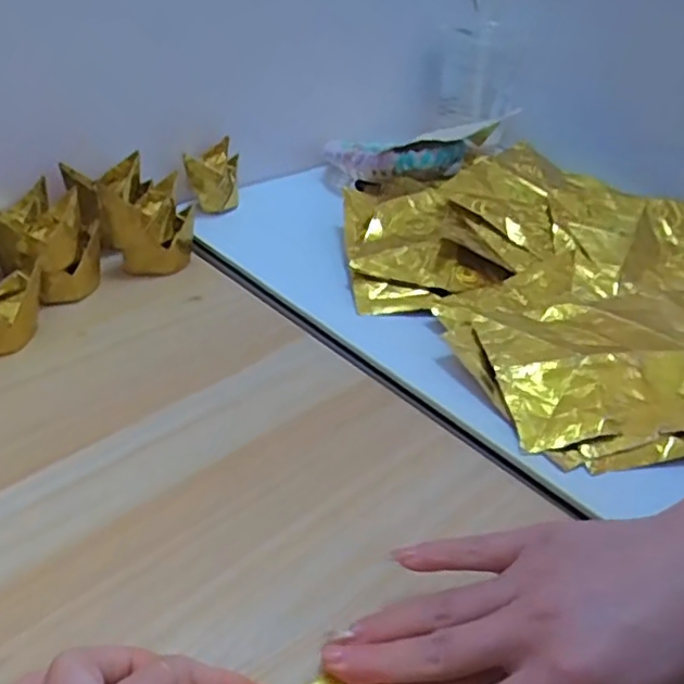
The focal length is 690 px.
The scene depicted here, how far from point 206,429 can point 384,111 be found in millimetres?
498

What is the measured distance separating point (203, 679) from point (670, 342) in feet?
1.091

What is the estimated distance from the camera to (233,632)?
28.9 cm

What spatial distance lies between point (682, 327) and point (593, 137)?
363 millimetres

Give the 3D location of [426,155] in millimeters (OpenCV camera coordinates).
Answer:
(71, -158, 589)

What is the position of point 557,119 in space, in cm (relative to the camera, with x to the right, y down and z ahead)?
(21.8, -22.5, 70.3)

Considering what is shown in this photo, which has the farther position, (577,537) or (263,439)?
(263,439)

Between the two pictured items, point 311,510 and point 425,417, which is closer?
point 311,510

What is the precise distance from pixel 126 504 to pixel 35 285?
0.171 metres

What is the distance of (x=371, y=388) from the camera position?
420 mm

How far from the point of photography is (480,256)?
1.633 ft

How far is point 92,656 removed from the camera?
25.6 cm

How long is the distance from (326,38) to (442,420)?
0.435 metres

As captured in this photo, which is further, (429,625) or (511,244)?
(511,244)

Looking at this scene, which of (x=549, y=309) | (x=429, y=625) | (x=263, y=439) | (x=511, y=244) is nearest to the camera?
(x=429, y=625)

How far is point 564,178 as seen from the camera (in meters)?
0.596

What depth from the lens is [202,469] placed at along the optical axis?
14.16 inches

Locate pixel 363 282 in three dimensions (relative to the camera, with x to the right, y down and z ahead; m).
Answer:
(0.015, -0.042, 0.489)

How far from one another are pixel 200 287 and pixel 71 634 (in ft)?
0.883

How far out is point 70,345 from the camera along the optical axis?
436 mm

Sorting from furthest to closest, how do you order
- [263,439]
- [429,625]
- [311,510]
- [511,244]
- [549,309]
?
[511,244], [549,309], [263,439], [311,510], [429,625]

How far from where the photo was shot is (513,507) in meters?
0.354

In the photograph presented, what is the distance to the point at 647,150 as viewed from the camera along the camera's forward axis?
0.768 metres
